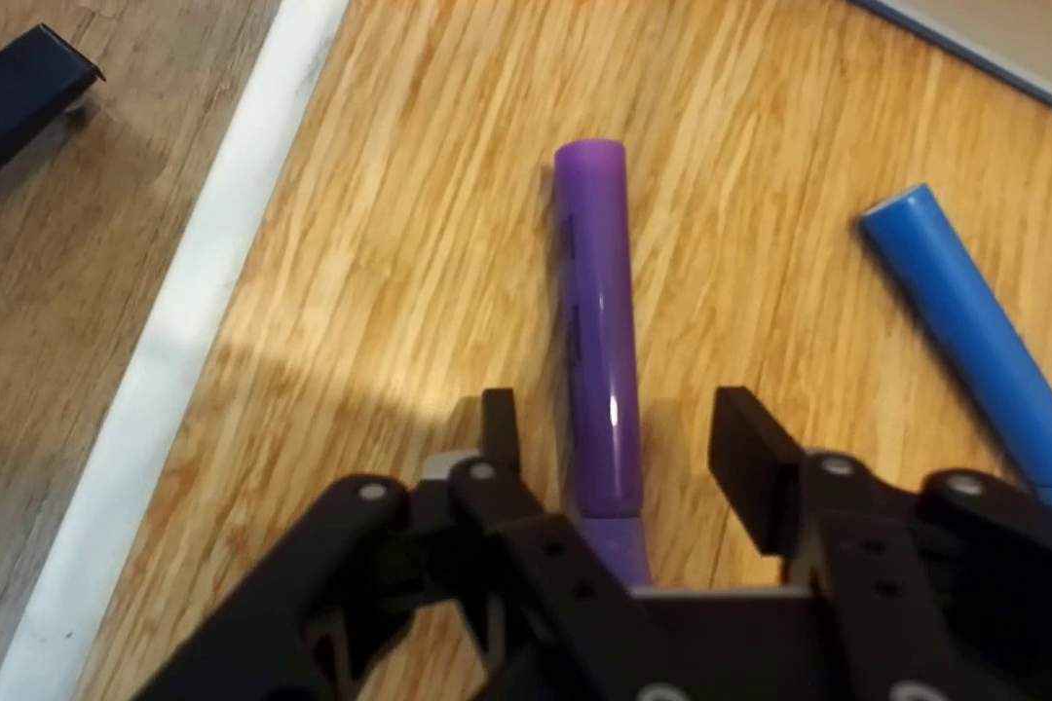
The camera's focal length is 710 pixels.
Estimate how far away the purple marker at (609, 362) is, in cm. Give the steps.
True size: about 1.7 cm
Edges: (567, 365), (635, 361)
Apparent size = sqrt((635 - 567)^2 + (365 - 361)^2) = 68 px
Depth = focal length * true size / apparent size = 710 * 1.7 / 68 = 17.8 cm
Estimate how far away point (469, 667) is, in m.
0.173
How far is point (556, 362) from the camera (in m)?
0.187
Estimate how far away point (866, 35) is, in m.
0.220
